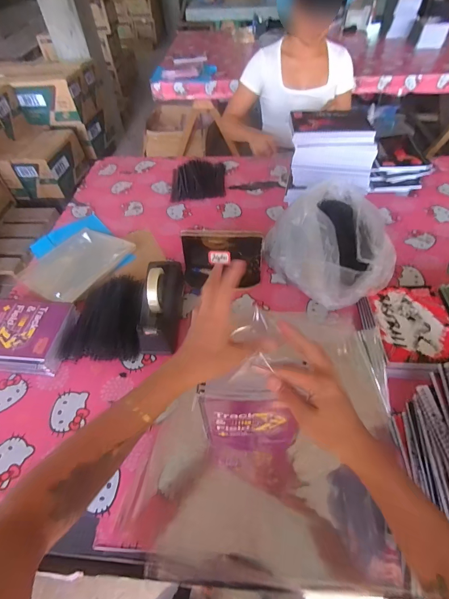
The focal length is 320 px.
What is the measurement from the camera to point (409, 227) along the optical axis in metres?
0.95

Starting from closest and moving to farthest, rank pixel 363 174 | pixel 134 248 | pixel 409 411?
1. pixel 409 411
2. pixel 363 174
3. pixel 134 248

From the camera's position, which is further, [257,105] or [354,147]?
[257,105]

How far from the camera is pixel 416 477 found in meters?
0.52

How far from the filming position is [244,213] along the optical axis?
103.8cm

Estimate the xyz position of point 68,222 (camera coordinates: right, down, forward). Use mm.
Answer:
(-504, -249, 1041)

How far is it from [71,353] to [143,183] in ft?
2.38

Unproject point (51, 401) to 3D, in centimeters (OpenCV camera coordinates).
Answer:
(-34.8, 20.6, 64.6)

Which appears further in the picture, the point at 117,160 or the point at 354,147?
the point at 117,160

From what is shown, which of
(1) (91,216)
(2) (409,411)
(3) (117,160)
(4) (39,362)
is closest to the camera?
(2) (409,411)

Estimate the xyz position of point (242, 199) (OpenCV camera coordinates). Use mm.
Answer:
(59, -334, 1077)

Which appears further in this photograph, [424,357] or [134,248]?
[134,248]

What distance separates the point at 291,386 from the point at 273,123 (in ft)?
4.24

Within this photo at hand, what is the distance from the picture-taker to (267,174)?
117.8cm

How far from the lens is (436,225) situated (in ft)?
3.12

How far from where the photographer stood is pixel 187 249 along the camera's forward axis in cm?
80.4

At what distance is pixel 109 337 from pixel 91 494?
1.247 feet

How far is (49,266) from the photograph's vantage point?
90.1 centimetres

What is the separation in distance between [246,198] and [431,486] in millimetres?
899

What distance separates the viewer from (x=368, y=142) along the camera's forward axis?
79.7 centimetres

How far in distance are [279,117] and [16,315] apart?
119.9 cm

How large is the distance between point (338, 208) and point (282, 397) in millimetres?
536

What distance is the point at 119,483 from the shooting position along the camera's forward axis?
0.55m
